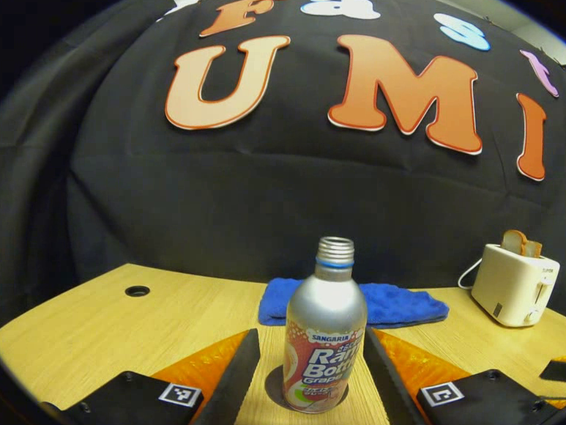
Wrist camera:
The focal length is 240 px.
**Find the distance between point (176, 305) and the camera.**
14.1 inches

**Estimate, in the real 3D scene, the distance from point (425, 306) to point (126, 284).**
23.6 inches

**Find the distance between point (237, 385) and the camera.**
3.5 inches

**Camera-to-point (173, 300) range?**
14.9 inches

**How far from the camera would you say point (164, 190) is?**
18.6 inches

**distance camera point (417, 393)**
2.3 inches

